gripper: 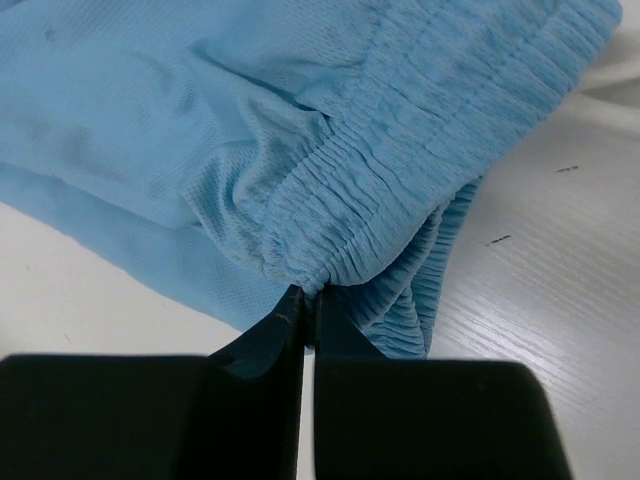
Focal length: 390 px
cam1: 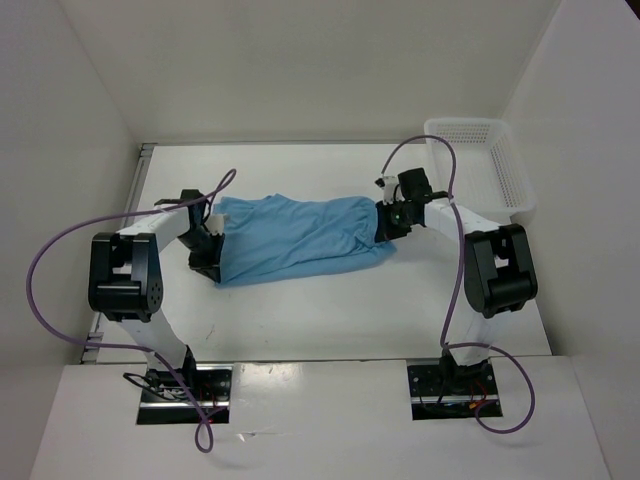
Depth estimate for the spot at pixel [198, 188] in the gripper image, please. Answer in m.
Around 0.161 m.
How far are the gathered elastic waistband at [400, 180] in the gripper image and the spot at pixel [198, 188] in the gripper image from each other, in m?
Around 0.085 m.
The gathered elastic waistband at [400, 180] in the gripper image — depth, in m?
Around 0.121 m.
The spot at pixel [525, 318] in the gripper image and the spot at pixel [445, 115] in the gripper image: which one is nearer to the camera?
The spot at pixel [445, 115] in the gripper image.
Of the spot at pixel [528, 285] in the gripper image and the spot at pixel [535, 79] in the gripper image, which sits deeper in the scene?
The spot at pixel [528, 285] in the gripper image.
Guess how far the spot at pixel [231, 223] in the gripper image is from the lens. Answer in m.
Around 0.155 m.
